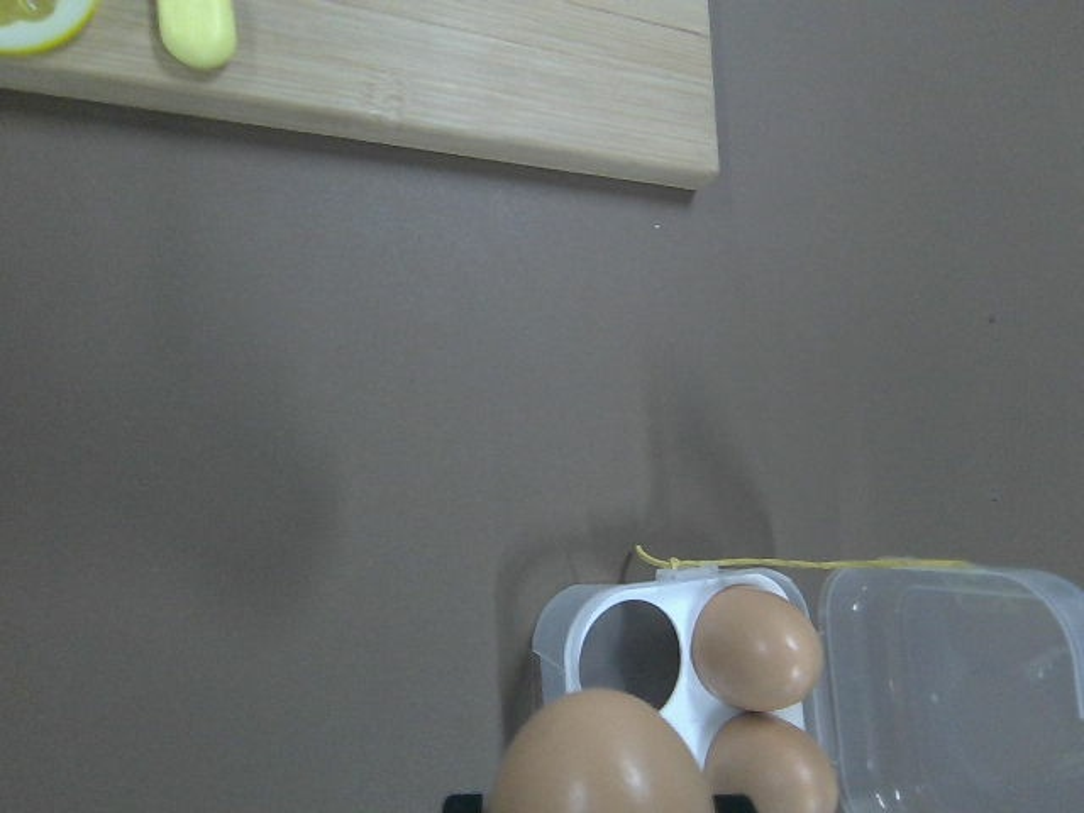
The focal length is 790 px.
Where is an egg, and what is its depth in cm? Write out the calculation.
Pixel: (597, 752)
Opposite edges: (507, 751), (688, 751)
Apparent size = 688 - 507 = 181 px
Actual size ≈ 3.5 cm
Depth = focal length * actual size / apparent size = 790 * 3.5 / 181 = 15.3 cm
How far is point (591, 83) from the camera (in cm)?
31.7
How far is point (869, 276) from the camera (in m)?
0.39
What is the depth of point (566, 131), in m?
0.31
